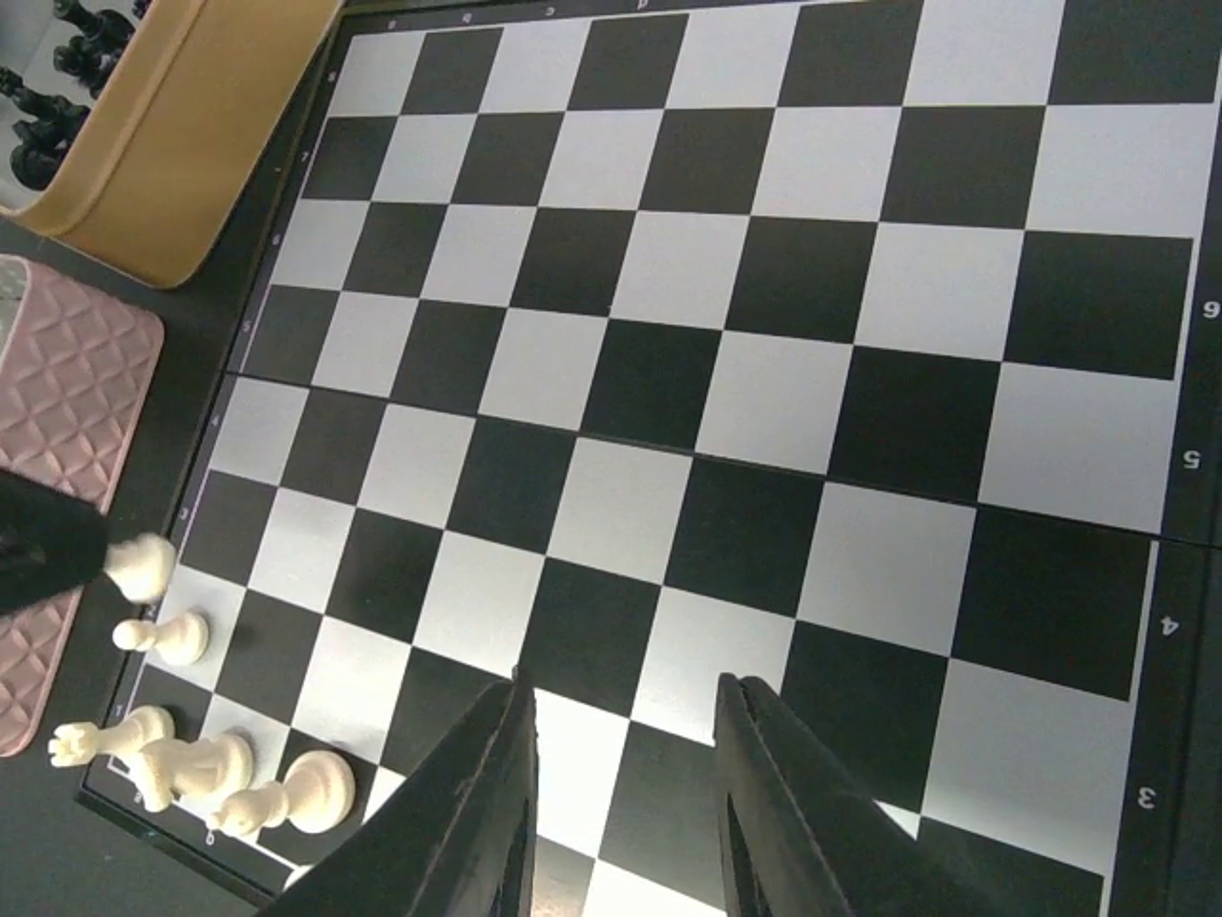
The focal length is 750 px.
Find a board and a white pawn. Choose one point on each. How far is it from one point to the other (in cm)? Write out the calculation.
Board: pixel (690, 342), depth ≈ 18.8 cm
White pawn: pixel (316, 797), depth ≈ 18.6 cm
Offset across the image ≈ 14.8 cm
Depth offset = 18.8 − 18.6 = 0.2 cm
Distance = √(offset across the image² + depth offset²) = √(14.8² + 0.2²) = 14.8 cm
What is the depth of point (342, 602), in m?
0.208
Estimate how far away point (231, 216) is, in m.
0.288
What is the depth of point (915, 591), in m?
0.157
